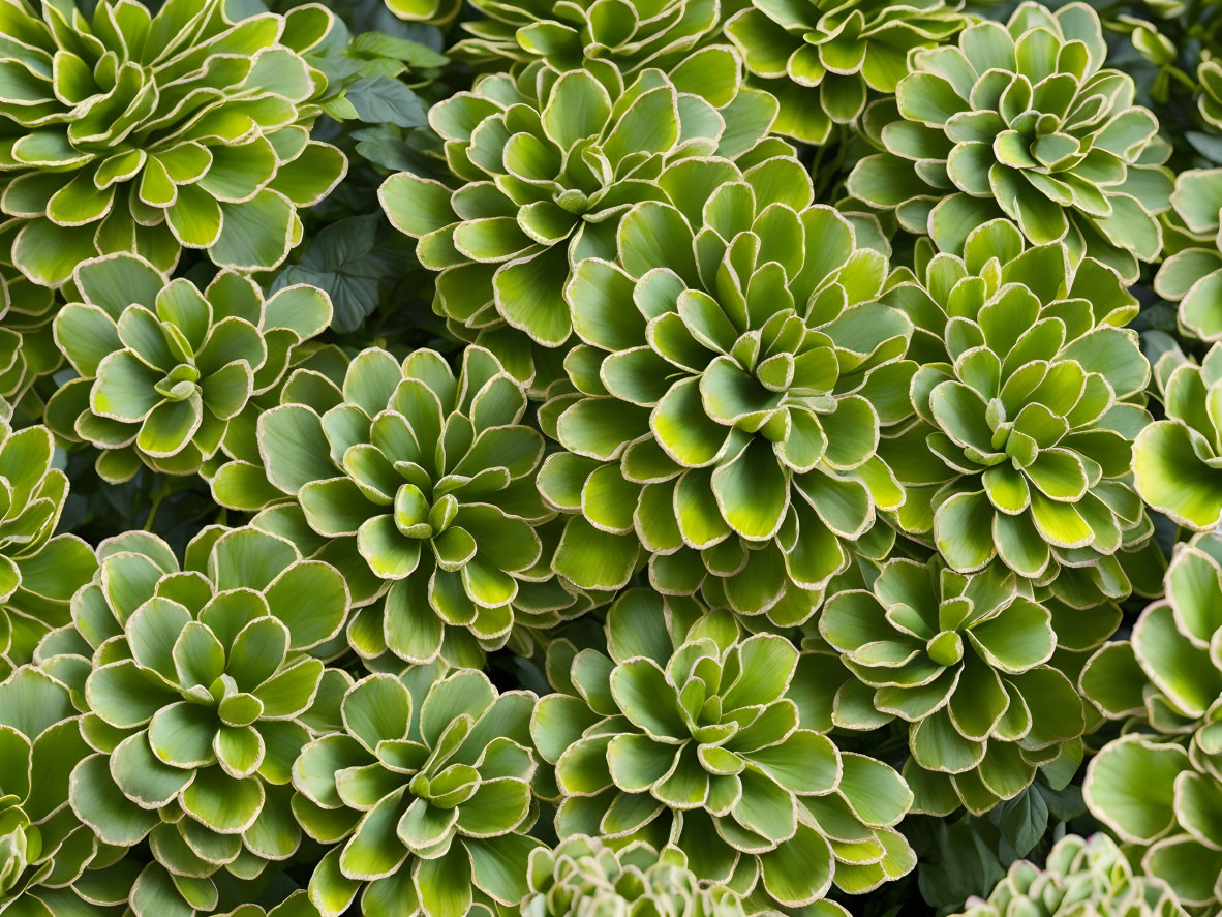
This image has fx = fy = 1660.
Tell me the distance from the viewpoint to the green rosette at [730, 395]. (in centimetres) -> 56.1 centimetres
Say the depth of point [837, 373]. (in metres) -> 0.562 metres
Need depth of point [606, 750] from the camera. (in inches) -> 22.2 inches
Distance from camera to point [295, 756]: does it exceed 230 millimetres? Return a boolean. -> true
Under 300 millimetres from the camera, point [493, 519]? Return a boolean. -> false
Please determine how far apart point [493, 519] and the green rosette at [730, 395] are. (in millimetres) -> 95 millimetres
